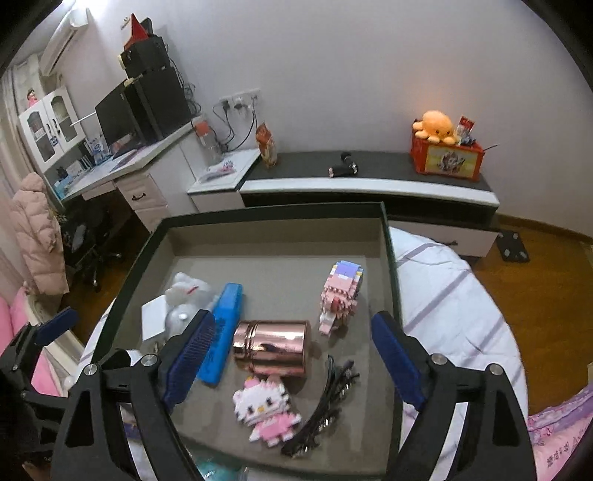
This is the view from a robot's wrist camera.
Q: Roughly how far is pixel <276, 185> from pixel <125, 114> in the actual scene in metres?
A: roughly 1.107 m
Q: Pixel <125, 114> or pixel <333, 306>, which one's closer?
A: pixel <333, 306>
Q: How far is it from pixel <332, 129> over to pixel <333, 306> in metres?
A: roughly 1.087 m
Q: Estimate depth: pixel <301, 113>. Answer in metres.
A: roughly 0.983 m
